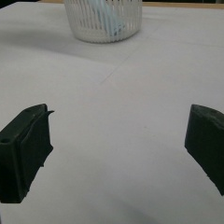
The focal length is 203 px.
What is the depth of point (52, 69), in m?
0.287
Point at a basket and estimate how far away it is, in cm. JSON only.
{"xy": [104, 22], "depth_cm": 29.7}
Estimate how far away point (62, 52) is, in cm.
32.3
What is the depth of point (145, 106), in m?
0.204
